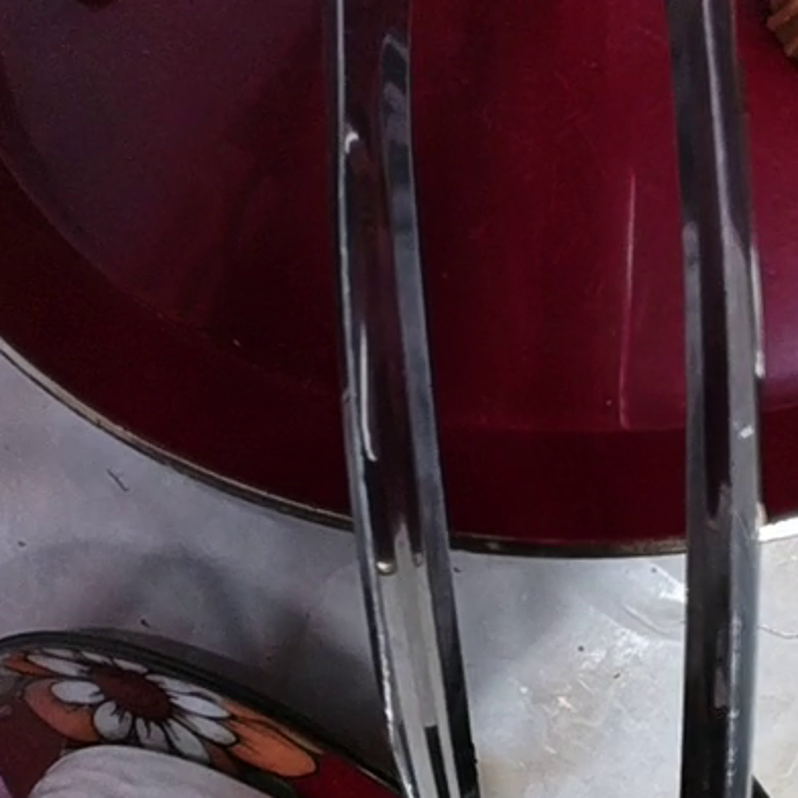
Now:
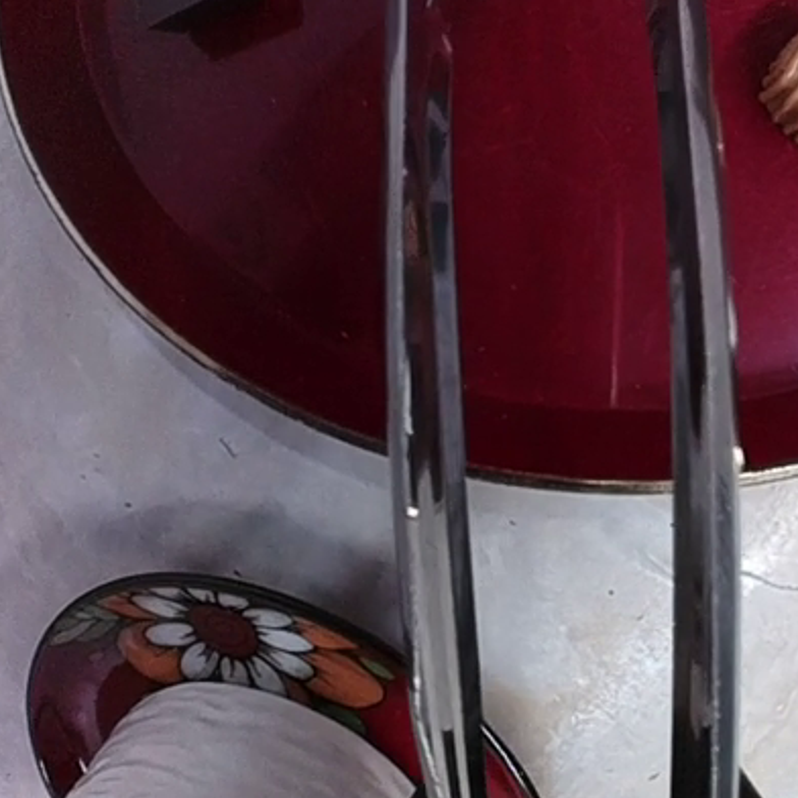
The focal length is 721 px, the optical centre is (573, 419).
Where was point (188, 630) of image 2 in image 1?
[94, 688]
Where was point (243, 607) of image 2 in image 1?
[144, 672]
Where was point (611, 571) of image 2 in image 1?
[581, 624]
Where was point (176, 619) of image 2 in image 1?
[79, 678]
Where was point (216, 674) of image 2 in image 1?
[133, 735]
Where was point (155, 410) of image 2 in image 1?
[37, 435]
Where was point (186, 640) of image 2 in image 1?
[95, 698]
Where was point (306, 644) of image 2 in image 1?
[222, 711]
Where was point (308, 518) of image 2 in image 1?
[214, 562]
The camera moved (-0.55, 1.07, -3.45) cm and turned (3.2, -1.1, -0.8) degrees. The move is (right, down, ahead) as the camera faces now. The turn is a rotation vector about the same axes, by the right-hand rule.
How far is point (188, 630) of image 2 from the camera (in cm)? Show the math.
Same point in image 1: (94, 688)
Lens distortion: too large to triangulate
Depth by eye ≈ 15.6 cm
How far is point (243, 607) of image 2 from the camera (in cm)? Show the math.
Same point in image 1: (144, 672)
Lens distortion: too large to triangulate
Depth by eye ≈ 14.7 cm
